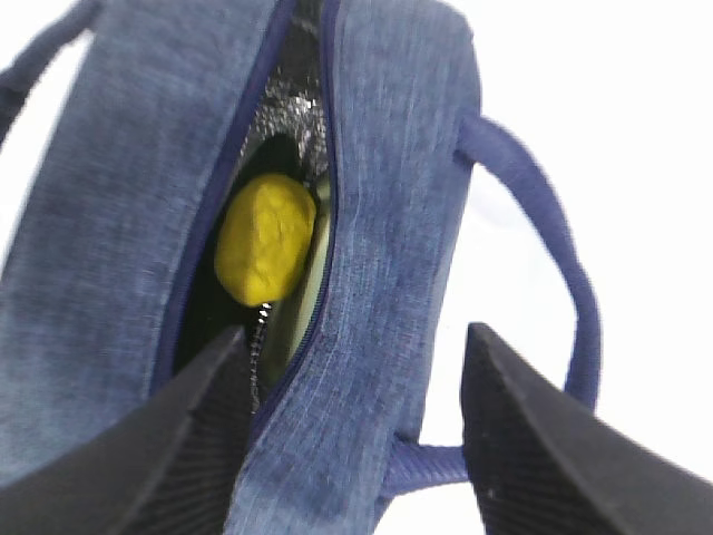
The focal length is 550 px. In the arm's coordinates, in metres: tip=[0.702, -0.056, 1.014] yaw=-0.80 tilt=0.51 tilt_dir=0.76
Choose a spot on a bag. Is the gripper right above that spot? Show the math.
Bag: at (132, 434)
Going straight down, the gripper lands at: (349, 343)
Offset right in the picture ≈ -0.033 m
Offset up in the picture ≈ -0.005 m
Picture right, in the arm's axes = (cos(yaw), sin(yaw)) = (cos(-0.80), sin(-0.80)) = (0.697, -0.717)
Picture up, in the arm's axes = (-sin(yaw), cos(yaw)) = (0.717, 0.697)
Move = offset right × picture right + offset up × picture up = -0.033 × (0.697, -0.717) + (-0.005) × (0.717, 0.697) = (-0.027, 0.020) m
Target = tip + move = (0.702, -0.056) + (-0.027, 0.020) = (0.675, -0.036) m
Distance to move = √((-0.027)² + 0.020²) = 0.034 m
Lined up (within 0.02 m)? 0.034 ≥ 0.02, so no
